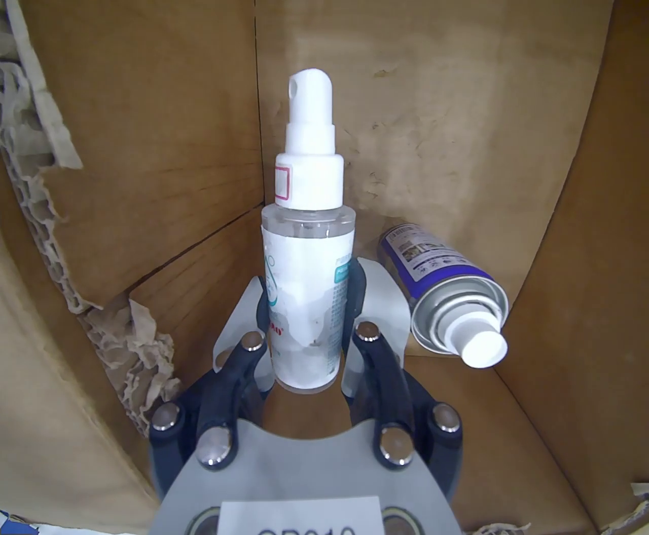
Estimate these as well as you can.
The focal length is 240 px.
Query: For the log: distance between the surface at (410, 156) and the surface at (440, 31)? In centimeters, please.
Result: They're about 7.3 centimeters apart.
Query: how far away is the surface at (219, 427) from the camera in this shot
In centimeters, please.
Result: Maybe 5.9 centimeters.
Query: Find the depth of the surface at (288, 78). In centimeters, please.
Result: Somewhere near 14.9 centimeters.
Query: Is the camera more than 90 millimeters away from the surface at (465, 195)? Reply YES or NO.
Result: YES
